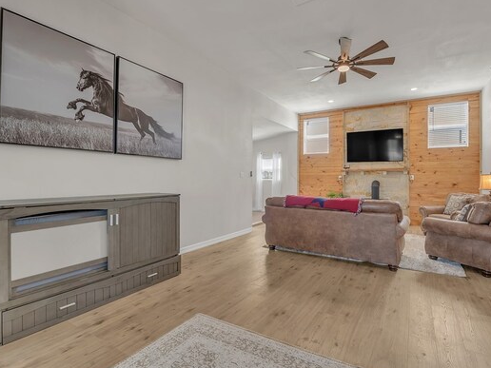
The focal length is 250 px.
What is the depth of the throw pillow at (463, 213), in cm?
325.5
